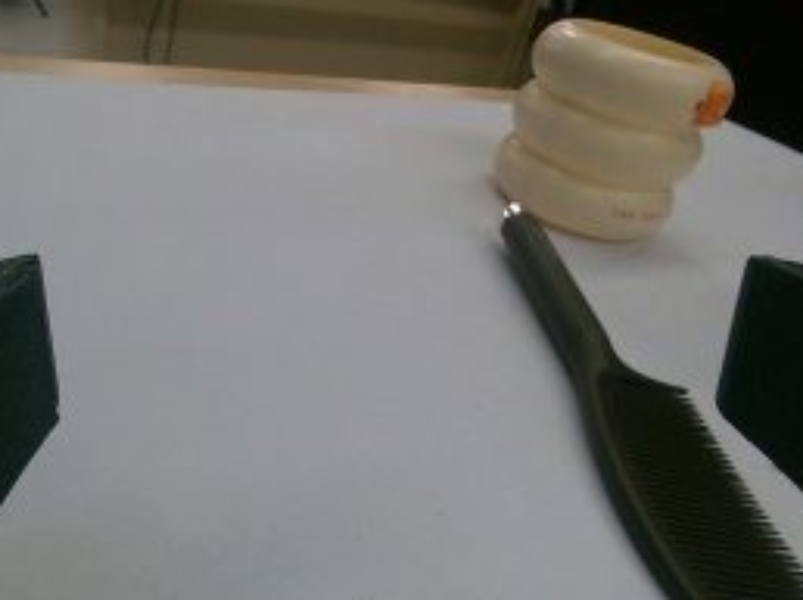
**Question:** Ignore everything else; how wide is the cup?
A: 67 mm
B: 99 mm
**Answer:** B

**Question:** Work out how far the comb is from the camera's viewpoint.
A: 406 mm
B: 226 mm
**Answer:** B

